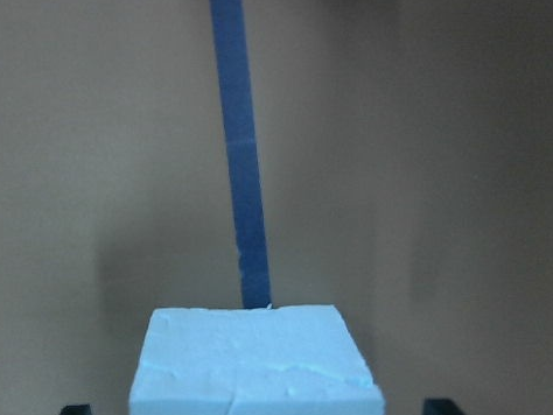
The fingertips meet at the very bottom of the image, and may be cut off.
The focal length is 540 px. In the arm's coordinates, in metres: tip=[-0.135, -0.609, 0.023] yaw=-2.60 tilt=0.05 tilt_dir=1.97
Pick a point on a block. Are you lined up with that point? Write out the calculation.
Block: at (256, 405)
Spot straight below the gripper: (253, 413)
Gap right in the image: about -0.002 m
Gap up in the image: about 0.019 m
Image right, in the arm's axes = (cos(yaw), sin(yaw)) = (cos(-2.60), sin(-2.60)) = (-0.857, -0.516)
Image up, in the arm's axes = (-sin(yaw), cos(yaw)) = (0.516, -0.857)
Move = gap right * image right + gap up * image up = -0.002 * (-0.857, -0.516) + 0.019 * (0.516, -0.857) = (0.012, -0.015) m
Target = tip + move = (-0.135, -0.609) + (0.012, -0.015) = (-0.123, -0.624) m
Distance to move = sqrt(0.012^2 + (-0.015)^2) = 0.019 m
Lined up (within 0.02 m)? 0.019 < 0.02, so yes
